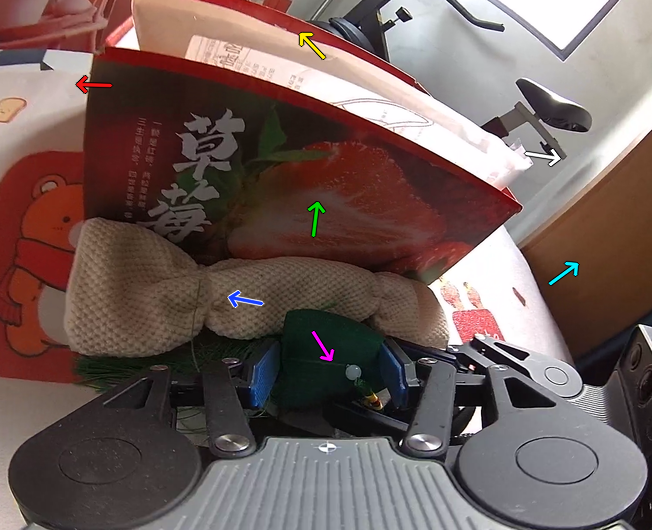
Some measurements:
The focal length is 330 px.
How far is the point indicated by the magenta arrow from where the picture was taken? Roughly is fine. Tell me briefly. 15cm.
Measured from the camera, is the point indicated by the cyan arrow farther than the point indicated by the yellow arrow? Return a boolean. true
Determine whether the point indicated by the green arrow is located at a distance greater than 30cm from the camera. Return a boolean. false
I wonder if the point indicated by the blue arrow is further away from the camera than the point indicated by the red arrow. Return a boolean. false
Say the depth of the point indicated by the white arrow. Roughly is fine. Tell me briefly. Roughly 90cm.
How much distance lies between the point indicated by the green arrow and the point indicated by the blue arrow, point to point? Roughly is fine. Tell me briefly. Looks like 7cm.
